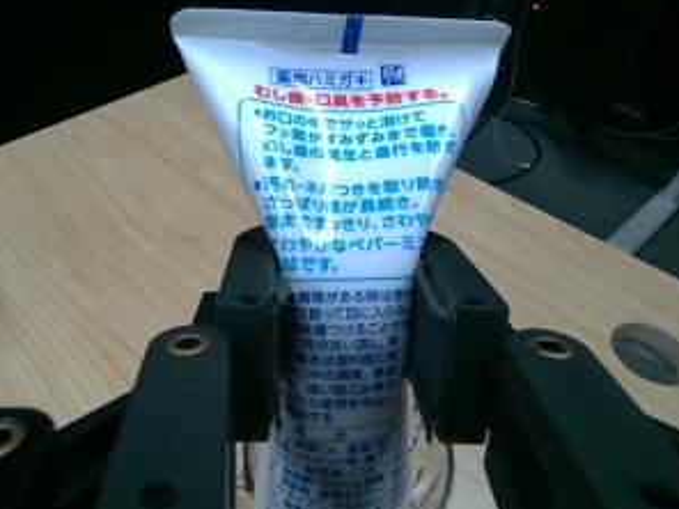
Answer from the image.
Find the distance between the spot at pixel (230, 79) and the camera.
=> 8.8 cm.
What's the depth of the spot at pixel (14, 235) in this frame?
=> 38.9 cm.
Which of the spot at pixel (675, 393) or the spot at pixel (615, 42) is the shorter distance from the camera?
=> The spot at pixel (675, 393).
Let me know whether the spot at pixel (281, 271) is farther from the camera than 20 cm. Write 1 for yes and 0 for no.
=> 0
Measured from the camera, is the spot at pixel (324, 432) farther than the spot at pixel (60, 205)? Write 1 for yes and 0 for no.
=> 0
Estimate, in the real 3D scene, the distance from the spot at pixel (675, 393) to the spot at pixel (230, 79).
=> 35.3 cm.
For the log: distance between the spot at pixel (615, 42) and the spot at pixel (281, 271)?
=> 157.3 cm.
